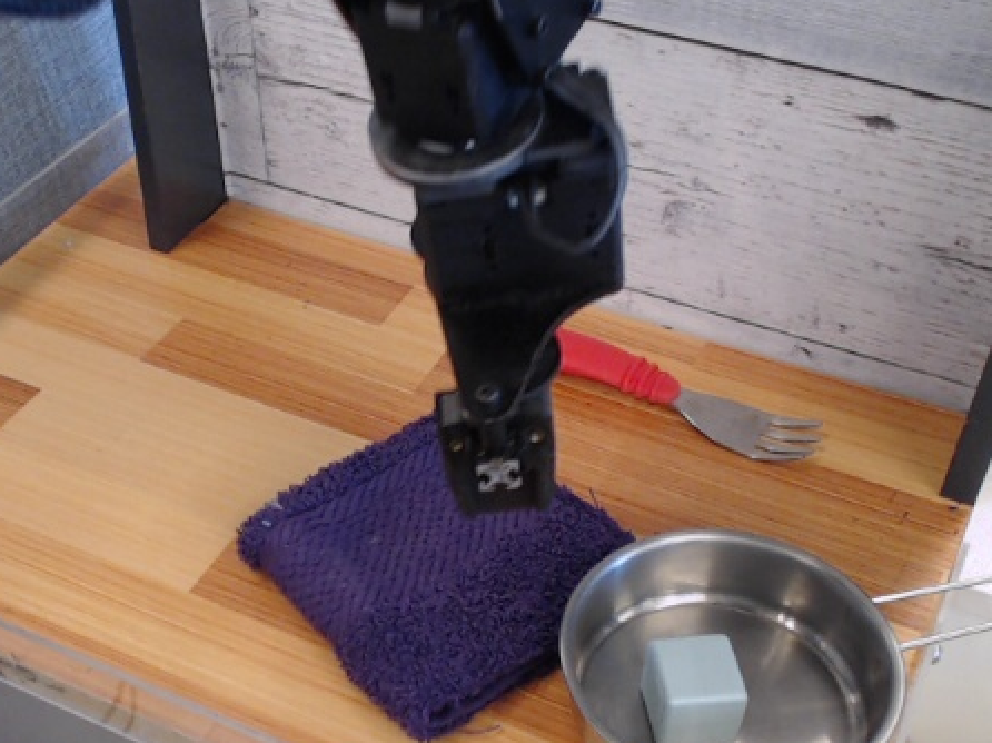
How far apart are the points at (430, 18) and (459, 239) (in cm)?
5.8
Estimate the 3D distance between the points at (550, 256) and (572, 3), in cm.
5.8
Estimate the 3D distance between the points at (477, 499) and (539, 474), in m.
0.019
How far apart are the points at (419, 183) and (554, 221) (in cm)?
3.5
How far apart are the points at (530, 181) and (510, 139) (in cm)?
1.2
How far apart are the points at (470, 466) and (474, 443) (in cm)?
0.9
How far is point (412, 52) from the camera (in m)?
0.280
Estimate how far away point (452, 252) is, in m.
0.319
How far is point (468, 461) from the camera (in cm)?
33.8
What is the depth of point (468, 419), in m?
0.326
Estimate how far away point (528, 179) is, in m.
0.302
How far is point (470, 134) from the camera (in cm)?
29.0
